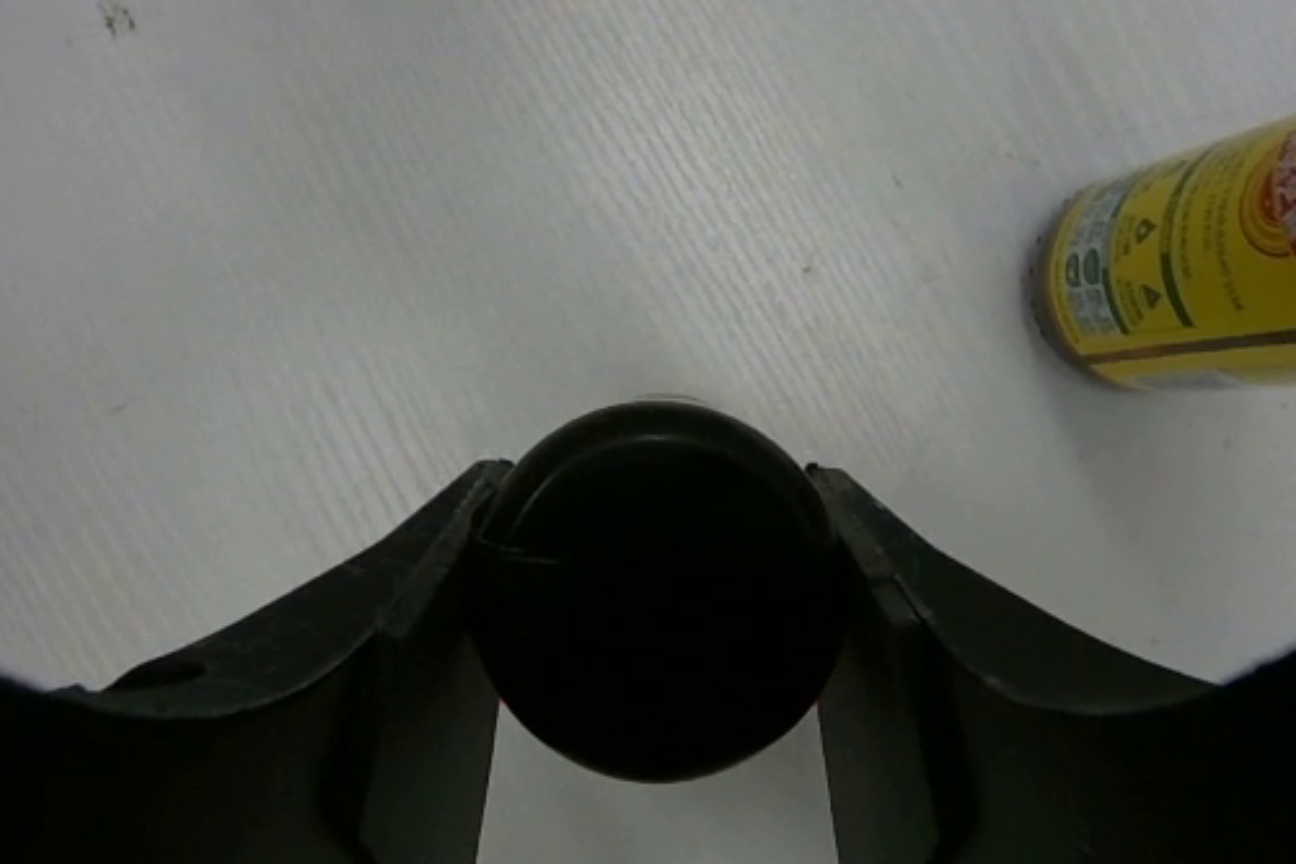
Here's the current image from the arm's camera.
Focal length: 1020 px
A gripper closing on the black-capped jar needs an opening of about 41 millimeters.
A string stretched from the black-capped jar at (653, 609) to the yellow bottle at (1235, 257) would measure 94 millimeters.
